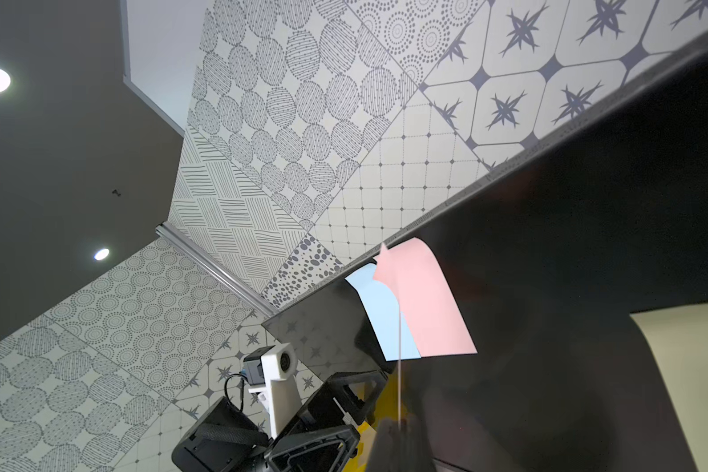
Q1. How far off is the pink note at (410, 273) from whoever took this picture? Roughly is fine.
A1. 0.20 m

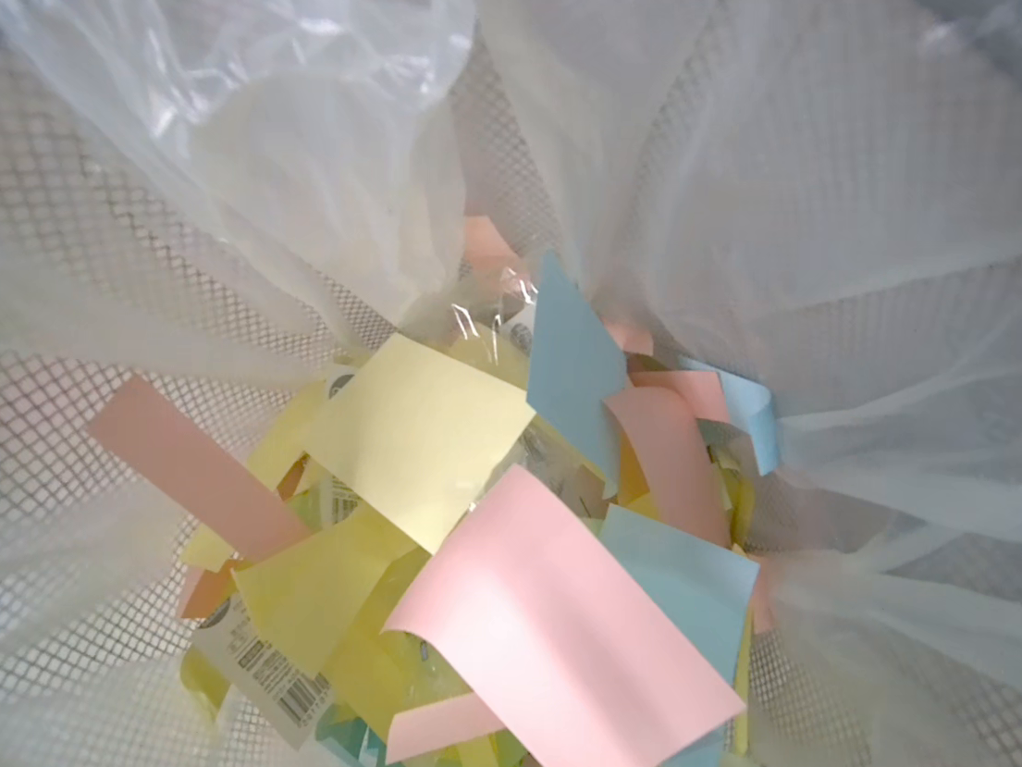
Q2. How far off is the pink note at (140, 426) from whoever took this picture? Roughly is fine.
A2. 0.15 m

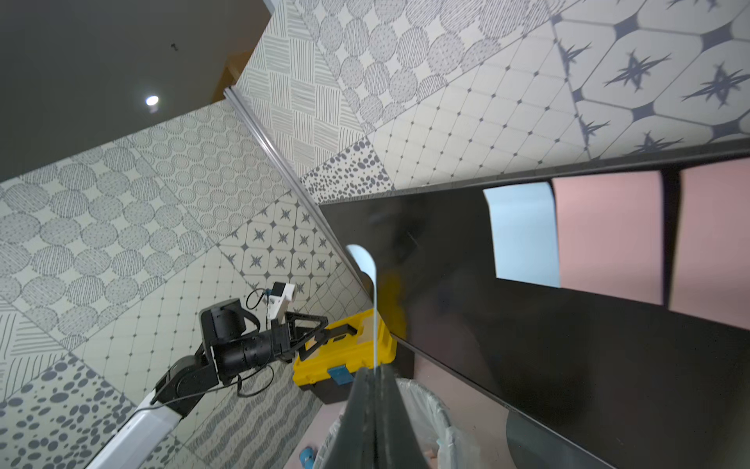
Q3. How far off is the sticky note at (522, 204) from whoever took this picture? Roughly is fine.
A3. 0.20 m

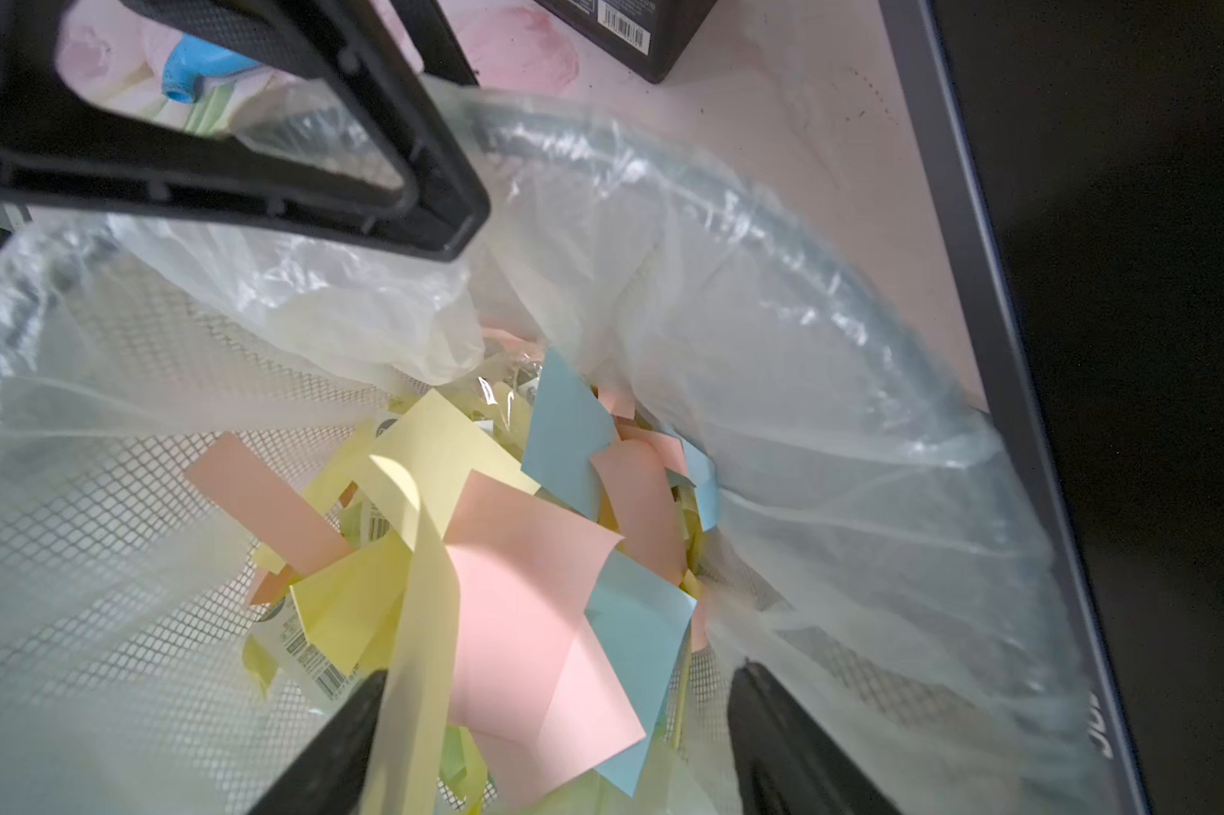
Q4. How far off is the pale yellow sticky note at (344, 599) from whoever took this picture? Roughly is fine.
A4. 0.18 m

